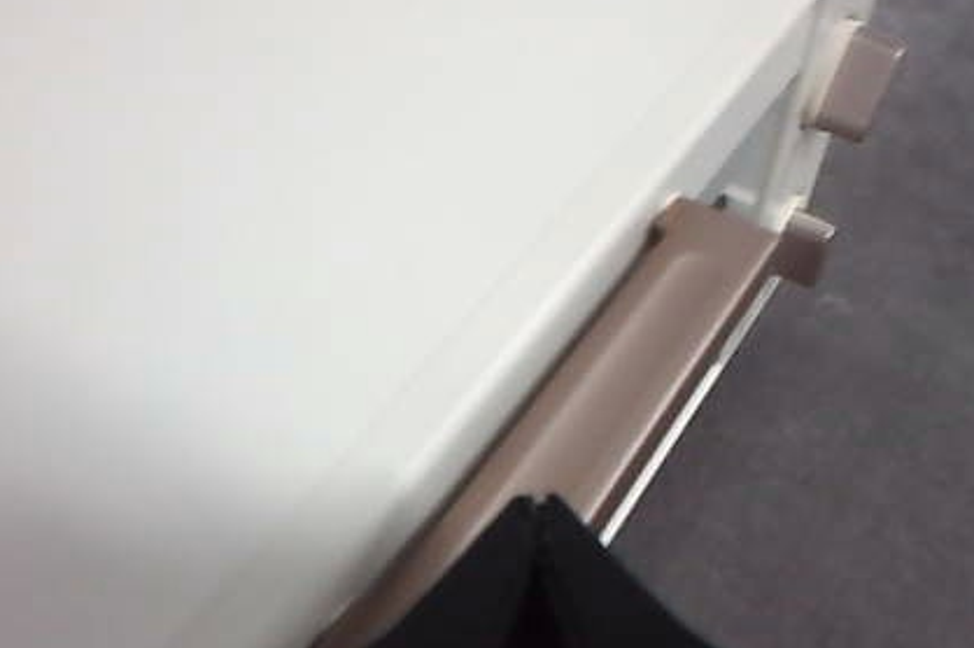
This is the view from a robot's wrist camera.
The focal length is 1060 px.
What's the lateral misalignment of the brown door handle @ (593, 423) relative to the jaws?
right by 1.0 centimetres
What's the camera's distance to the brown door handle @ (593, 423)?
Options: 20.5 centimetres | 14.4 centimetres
20.5 centimetres
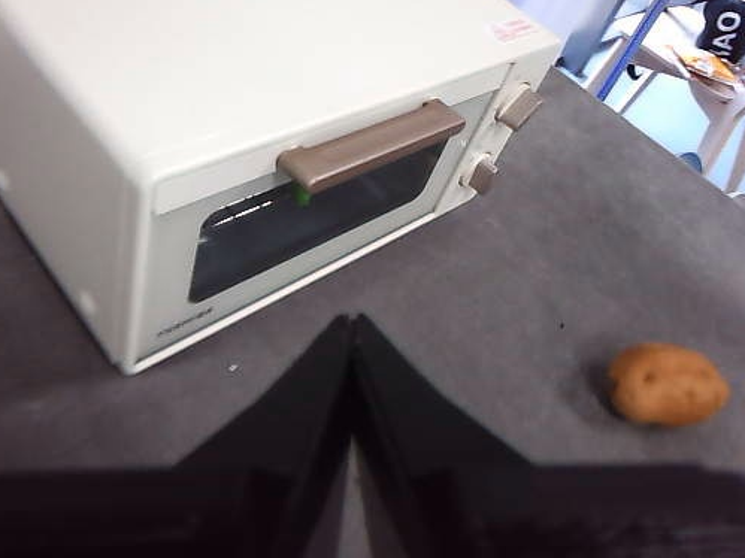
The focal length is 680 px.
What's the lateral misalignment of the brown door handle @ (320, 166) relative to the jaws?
left by 1.8 centimetres
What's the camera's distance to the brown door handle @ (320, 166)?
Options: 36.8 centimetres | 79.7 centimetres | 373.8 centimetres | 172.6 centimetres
36.8 centimetres
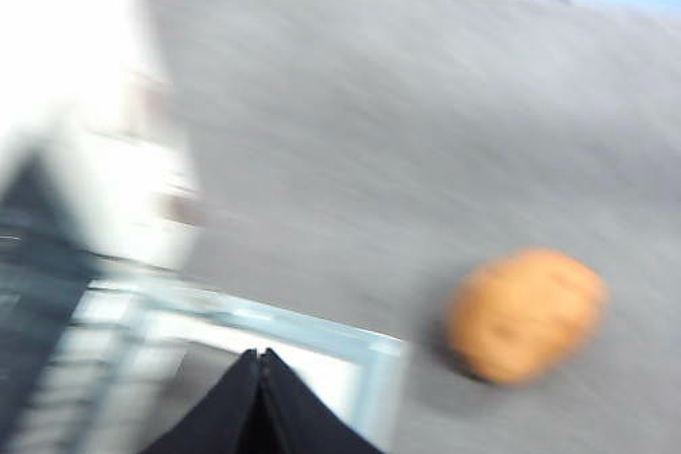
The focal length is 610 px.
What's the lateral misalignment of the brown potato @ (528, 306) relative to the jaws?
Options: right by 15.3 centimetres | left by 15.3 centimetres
right by 15.3 centimetres
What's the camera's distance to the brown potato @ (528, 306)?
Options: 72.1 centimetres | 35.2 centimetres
35.2 centimetres
